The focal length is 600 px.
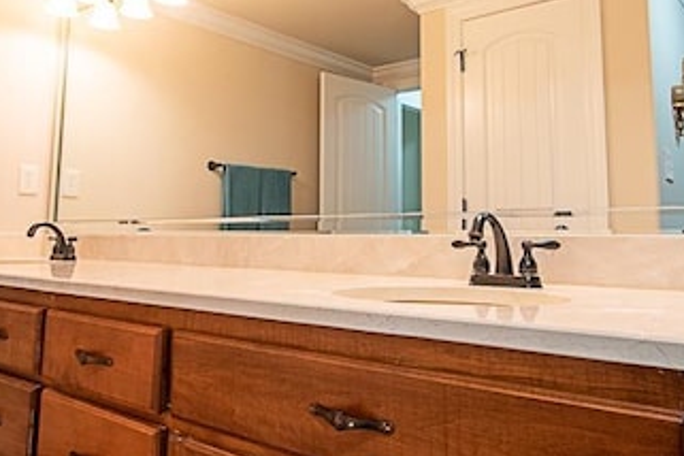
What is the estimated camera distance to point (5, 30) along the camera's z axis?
247 cm

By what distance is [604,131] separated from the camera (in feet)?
4.09

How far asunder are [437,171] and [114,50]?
1.66 m

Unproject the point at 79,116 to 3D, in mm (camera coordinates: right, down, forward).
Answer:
(-1102, -483, 2564)

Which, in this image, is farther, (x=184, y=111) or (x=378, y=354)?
(x=184, y=111)

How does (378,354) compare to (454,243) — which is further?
(454,243)

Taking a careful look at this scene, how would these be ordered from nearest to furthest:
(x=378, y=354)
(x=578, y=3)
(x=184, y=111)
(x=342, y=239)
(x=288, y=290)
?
(x=378, y=354) < (x=288, y=290) < (x=578, y=3) < (x=342, y=239) < (x=184, y=111)

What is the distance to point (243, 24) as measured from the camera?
206 centimetres

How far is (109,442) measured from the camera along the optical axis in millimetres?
1177

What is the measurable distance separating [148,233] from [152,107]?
51 centimetres

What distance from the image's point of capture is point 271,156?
1.95 metres

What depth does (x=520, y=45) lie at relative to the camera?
138 cm

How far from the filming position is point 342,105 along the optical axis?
177 centimetres

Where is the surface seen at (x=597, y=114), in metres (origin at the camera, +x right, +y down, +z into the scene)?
(0.55, -0.25, 1.25)

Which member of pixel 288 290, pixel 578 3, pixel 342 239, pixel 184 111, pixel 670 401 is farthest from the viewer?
pixel 184 111

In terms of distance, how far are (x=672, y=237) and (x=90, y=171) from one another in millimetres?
2196

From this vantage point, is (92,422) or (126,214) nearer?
(92,422)

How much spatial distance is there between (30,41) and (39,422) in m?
1.83

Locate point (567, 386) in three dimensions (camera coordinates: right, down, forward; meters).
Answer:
(0.24, 0.17, 0.66)

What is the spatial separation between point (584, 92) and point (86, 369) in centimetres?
118

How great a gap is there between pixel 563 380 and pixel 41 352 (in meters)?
1.14

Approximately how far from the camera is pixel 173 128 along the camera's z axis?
2296mm

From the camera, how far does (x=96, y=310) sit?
1.26 meters
